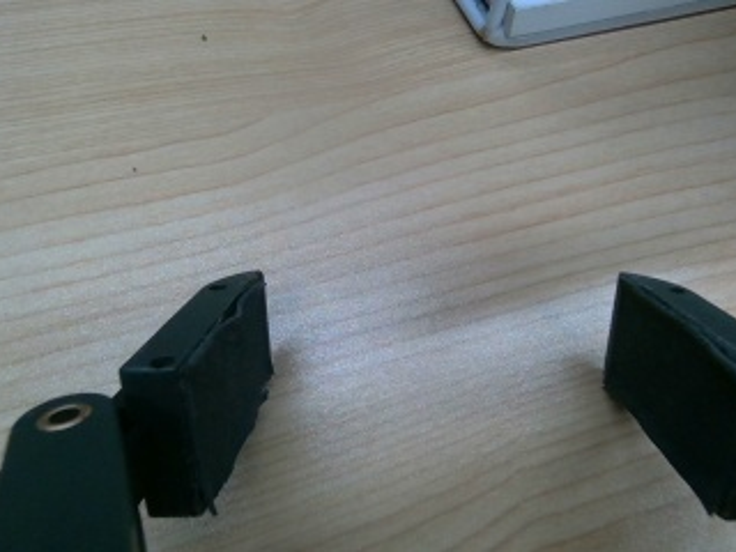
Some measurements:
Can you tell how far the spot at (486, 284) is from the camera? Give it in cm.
11.4
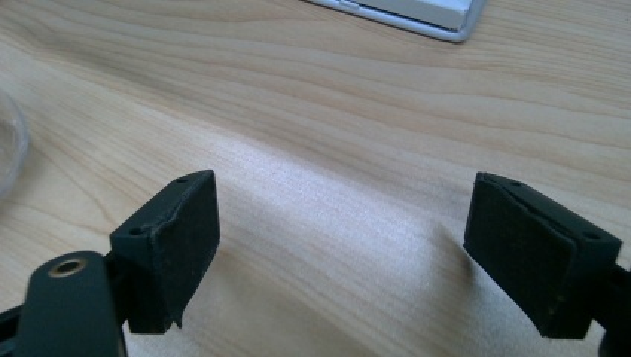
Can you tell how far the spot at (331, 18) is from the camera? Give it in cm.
16.5
